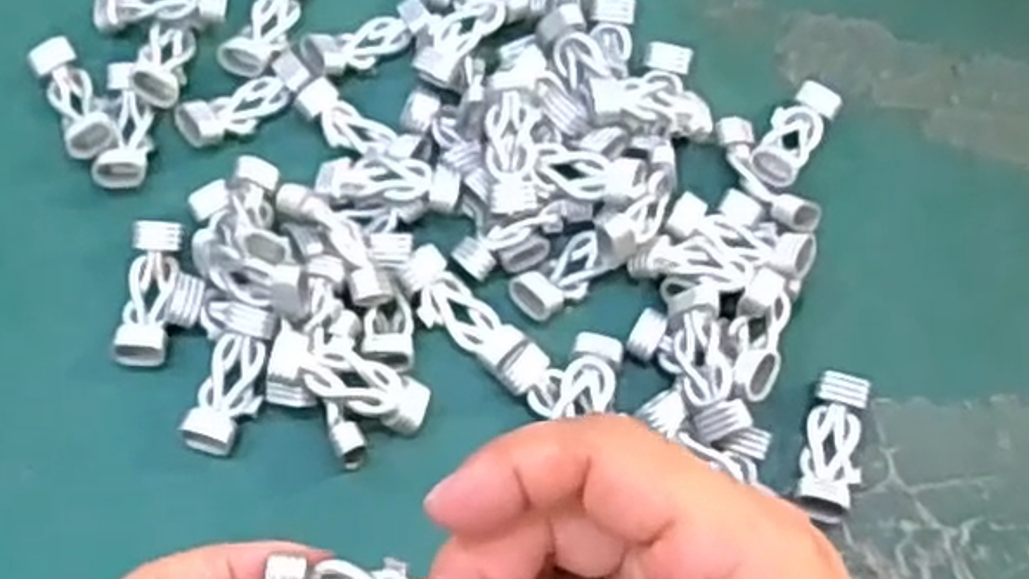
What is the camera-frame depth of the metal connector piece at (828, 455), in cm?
32.5
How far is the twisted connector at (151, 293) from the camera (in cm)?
33.5
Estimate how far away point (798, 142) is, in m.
0.355
